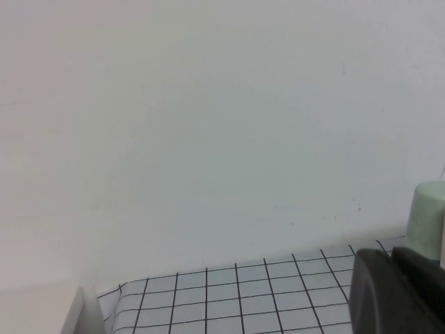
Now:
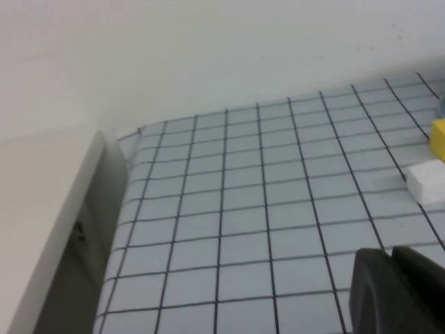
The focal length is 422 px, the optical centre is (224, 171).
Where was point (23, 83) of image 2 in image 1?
[14, 241]
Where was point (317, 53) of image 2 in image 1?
[289, 221]
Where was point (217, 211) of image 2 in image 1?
out of view
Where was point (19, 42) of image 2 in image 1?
[17, 205]
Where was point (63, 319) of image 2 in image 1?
out of view
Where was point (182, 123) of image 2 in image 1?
[163, 281]
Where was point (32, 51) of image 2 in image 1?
[28, 213]
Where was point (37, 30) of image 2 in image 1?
[36, 196]
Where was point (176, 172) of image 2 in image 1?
out of view
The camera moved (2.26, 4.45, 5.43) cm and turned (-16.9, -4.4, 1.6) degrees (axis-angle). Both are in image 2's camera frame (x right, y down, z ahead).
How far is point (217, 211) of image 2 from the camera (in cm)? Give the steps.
Same point in image 1: out of view, so can't triangulate
Depth ≈ 44.1 cm
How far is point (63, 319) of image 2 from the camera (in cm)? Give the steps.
Same point in image 1: out of view, so can't triangulate
Depth ≈ 57.9 cm
